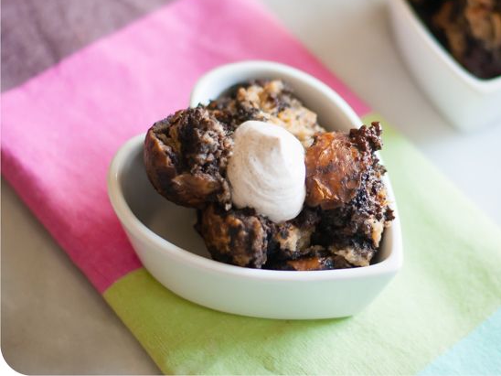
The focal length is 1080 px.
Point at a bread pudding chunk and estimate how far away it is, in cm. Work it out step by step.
Position in the image: (189, 158)
Edges: (175, 112), (204, 205)
Apparent span = sqrt((204 - 175)**2 + (205 - 112)**2) = 97 px
True span ~ 3.3 cm
Distance = focal length * true span / apparent span = 1080 * 3.3 / 97 = 36.7 cm
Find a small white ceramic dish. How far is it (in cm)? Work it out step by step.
Position in the image: (229, 281)
Edges: (116, 155), (374, 297)
Apparent span = sqrt((374 - 116)**2 + (297 - 155)**2) = 294 px
True span ~ 10.7 cm
Distance = focal length * true span / apparent span = 1080 * 10.7 / 294 = 39.3 cm
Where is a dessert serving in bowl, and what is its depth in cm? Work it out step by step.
Position in the image: (262, 198)
Edges: (122, 146), (399, 248)
Apparent span = sqrt((399 - 122)**2 + (248 - 146)**2) = 295 px
True span ~ 10.4 cm
Distance = focal length * true span / apparent span = 1080 * 10.4 / 295 = 38.1 cm
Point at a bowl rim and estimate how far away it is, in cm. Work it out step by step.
Position in the image: (230, 269)
Edges: (110, 167), (400, 233)
Apparent span = sqrt((400 - 110)**2 + (233 - 167)**2) = 297 px
True span ~ 10.4 cm
Distance = focal length * true span / apparent span = 1080 * 10.4 / 297 = 37.8 cm
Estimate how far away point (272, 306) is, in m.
0.393
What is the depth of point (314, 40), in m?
0.514
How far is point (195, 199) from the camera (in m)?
0.371
